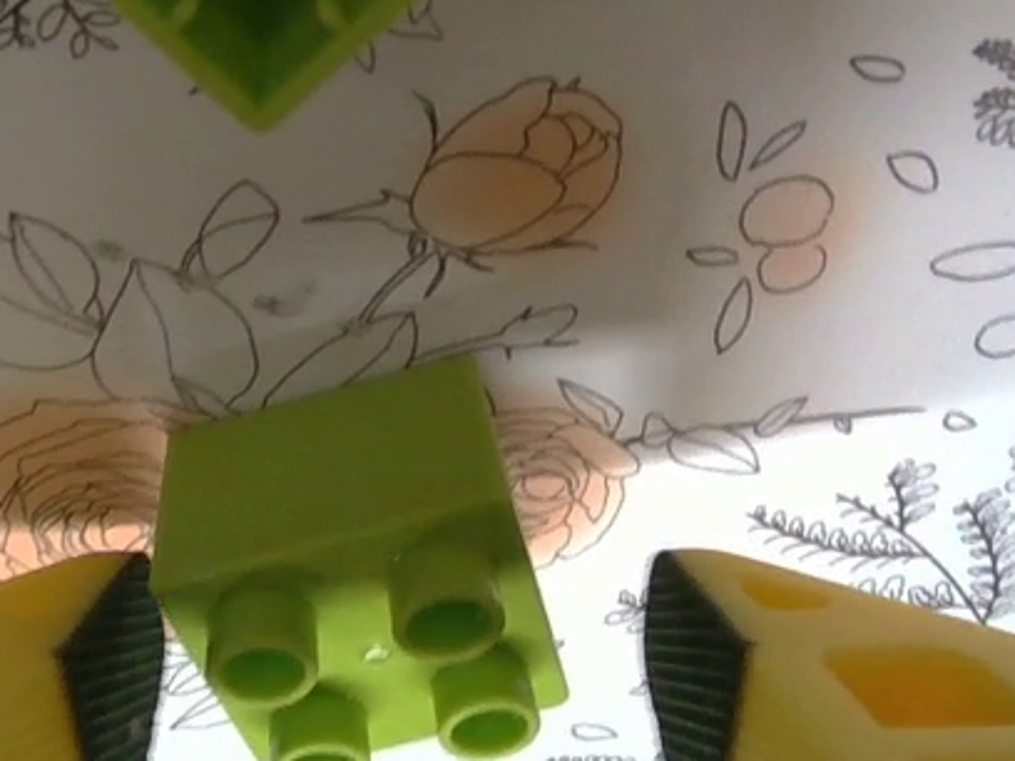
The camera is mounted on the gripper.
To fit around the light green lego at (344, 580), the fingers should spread 3.1 cm.
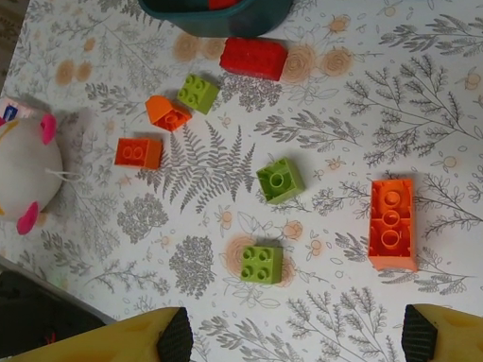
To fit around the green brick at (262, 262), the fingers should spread 3.5 cm.
